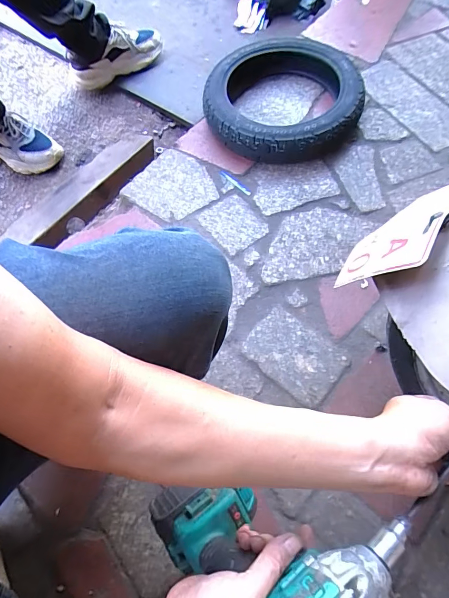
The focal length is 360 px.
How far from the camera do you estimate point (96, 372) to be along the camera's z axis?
250mm

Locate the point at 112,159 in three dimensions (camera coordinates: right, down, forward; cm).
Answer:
(-27.8, -34.6, 88.8)

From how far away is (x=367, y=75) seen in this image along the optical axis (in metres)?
0.860

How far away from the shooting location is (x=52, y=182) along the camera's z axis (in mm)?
901

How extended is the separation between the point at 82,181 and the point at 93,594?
806 mm

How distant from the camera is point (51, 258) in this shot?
321mm

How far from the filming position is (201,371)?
0.334 metres

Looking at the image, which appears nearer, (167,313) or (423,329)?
(167,313)

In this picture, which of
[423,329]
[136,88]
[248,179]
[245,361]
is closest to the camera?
[423,329]

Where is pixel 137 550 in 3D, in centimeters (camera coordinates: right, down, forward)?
(-12.8, 36.7, 52.1)

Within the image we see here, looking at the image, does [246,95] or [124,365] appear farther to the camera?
[246,95]

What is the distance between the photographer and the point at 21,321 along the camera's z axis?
20.1 centimetres

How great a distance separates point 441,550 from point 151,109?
3.617ft

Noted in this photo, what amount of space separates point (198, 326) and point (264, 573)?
20.0cm

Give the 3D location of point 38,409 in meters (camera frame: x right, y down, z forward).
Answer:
(-0.116, 0.069, 0.223)

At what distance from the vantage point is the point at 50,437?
244mm

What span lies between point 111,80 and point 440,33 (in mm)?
869

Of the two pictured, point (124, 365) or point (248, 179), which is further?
point (248, 179)

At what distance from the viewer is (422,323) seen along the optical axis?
38.0 cm

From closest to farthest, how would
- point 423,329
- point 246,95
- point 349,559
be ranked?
point 349,559, point 423,329, point 246,95

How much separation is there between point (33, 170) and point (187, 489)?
2.784ft

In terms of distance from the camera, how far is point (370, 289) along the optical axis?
0.644m

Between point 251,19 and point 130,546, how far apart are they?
1257 millimetres
